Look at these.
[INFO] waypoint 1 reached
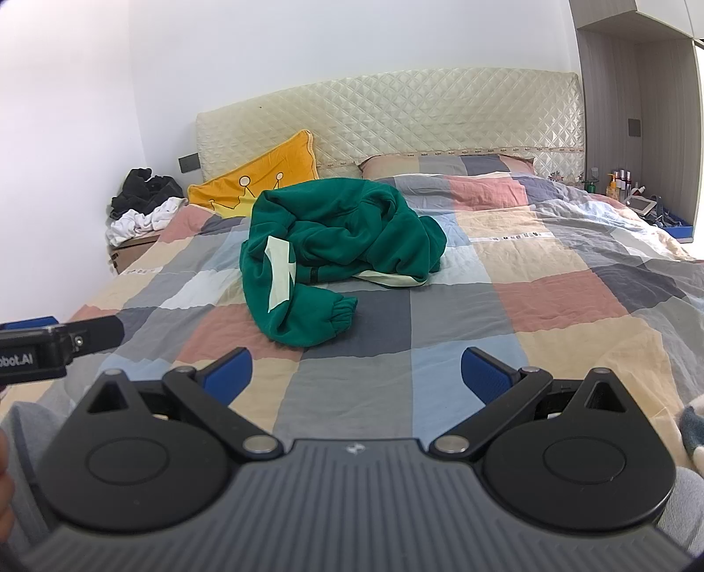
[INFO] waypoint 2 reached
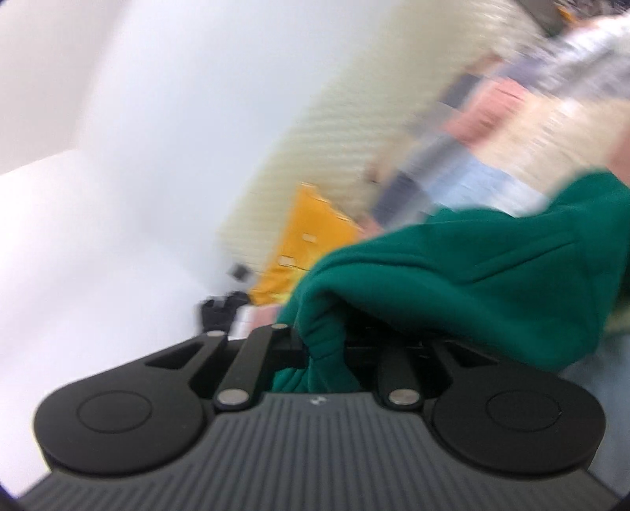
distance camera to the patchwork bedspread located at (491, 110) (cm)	60.3
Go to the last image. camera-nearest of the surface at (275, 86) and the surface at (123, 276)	surface at (275, 86)
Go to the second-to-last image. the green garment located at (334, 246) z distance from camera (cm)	67.2
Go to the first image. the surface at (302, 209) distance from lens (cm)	74.1
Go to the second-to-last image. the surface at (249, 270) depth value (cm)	65.9
